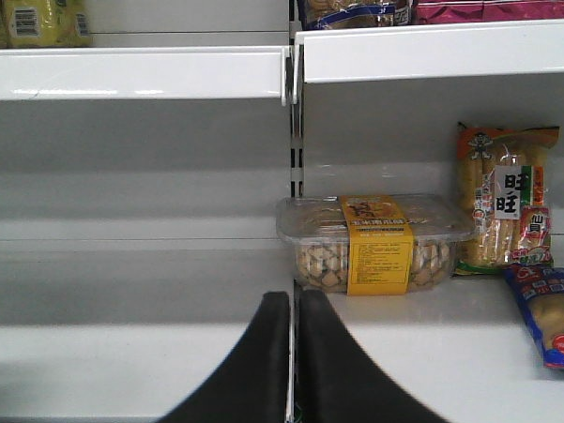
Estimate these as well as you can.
[request] I need to know whether the blue snack packet near (555, 324) is less than 0.18m from the hand's fingertips. (yes/no)
[reply] No.
